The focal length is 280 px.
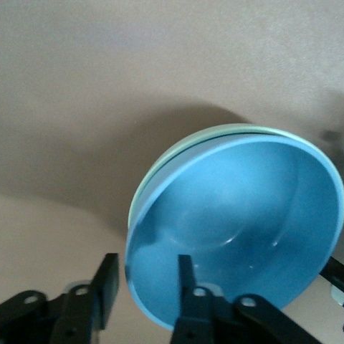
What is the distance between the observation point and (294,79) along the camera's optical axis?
186mm

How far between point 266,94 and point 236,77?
24 millimetres

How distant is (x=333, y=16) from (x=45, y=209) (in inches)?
9.63

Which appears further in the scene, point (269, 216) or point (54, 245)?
point (54, 245)

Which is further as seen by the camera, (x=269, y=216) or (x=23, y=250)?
(x=23, y=250)

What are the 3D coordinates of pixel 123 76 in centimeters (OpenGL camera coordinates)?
(-3.2, 6.3, -18.3)

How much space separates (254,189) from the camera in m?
0.192

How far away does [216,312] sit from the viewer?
108mm

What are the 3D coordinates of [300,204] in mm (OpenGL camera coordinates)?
(83, -21, -181)

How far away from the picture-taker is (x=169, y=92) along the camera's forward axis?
18.8cm

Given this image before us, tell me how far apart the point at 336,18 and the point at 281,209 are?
4.84 inches

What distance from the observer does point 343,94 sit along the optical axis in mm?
191

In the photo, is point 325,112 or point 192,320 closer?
point 192,320

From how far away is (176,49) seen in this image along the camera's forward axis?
17.7cm

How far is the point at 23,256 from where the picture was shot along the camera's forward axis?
249 mm

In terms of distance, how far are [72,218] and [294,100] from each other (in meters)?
0.193

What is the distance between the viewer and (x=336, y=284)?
0.196 m

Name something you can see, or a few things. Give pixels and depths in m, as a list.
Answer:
- blue bowl [248, 215]: 0.202 m
